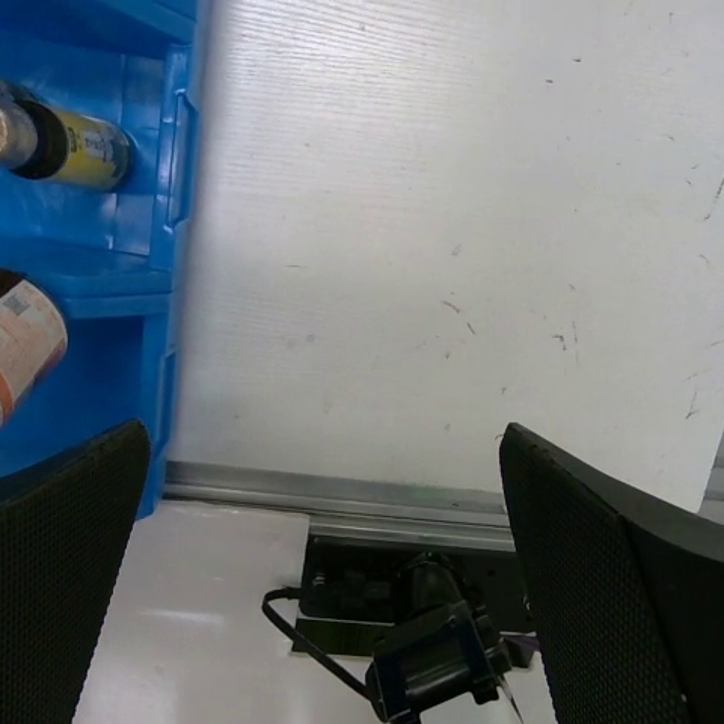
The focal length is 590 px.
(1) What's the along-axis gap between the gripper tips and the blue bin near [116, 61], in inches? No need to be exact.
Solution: 12 inches.
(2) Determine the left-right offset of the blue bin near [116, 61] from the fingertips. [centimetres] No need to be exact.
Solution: 14 centimetres to the left.
